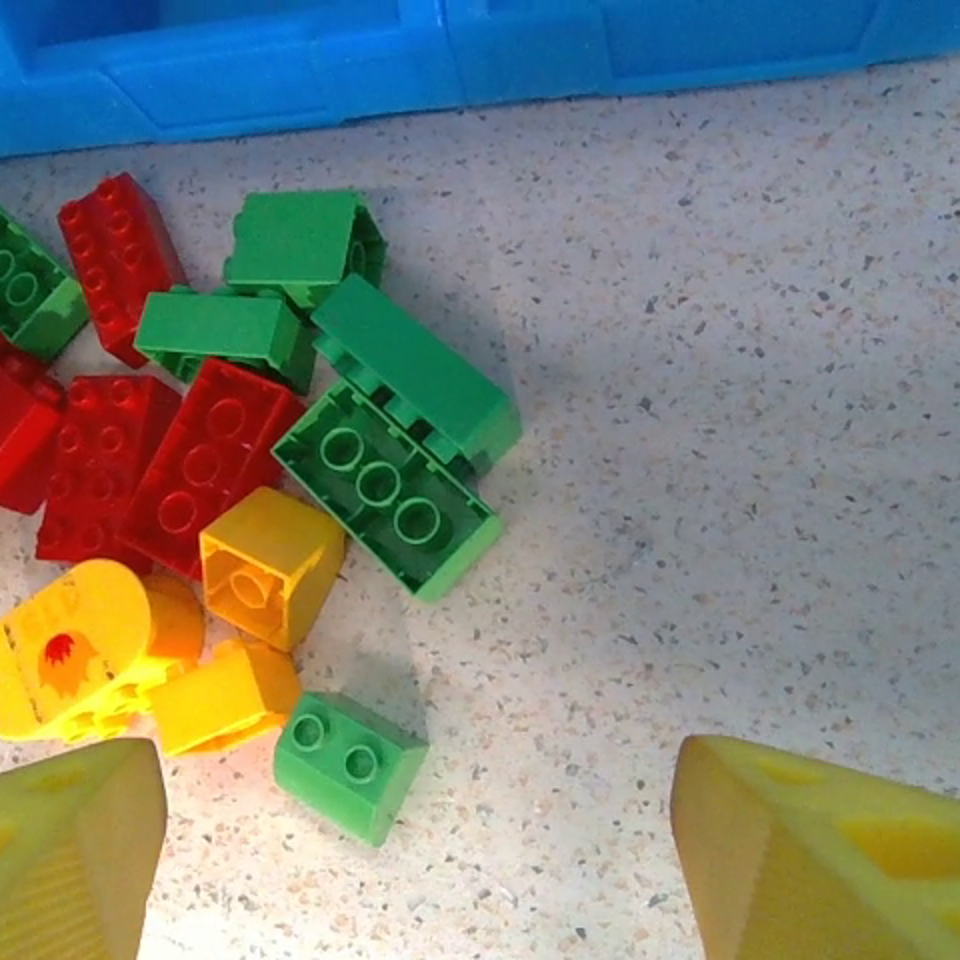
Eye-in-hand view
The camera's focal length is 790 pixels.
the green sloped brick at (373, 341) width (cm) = 2.5
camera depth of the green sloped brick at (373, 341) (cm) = 22.3
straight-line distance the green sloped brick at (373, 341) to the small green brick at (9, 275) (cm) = 15.0
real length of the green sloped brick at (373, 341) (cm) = 6.8
